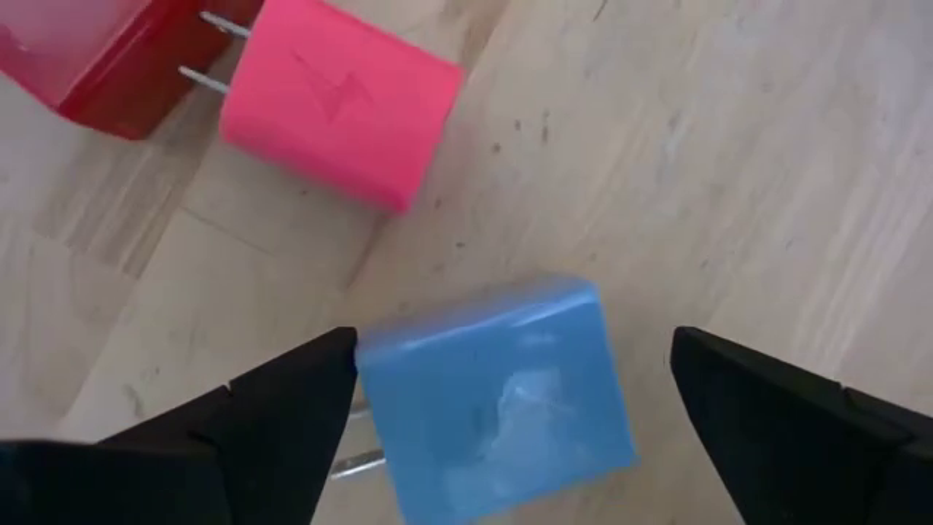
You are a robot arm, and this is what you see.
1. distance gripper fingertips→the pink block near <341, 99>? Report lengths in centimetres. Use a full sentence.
The pink block near <341, 99> is located 6.4 cm from the end effector's fingertips.
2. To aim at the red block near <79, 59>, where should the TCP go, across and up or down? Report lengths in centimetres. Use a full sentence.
In the plane perpendicular to the gripper's axis, the tool must move to align with the red block near <79, 59> by 8.1 cm to the left and 6.1 cm up.
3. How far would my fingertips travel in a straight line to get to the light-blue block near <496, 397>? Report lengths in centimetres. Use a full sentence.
The light-blue block near <496, 397> is located 1.5 cm from the end effector's fingertips.
